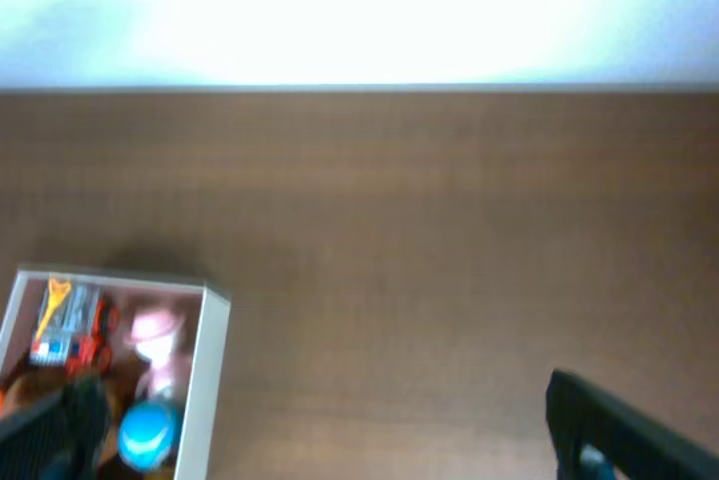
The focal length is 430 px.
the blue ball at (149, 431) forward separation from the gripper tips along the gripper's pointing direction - 199 millimeters
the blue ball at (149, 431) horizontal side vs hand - left
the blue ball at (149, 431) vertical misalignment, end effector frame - 239 millimeters down
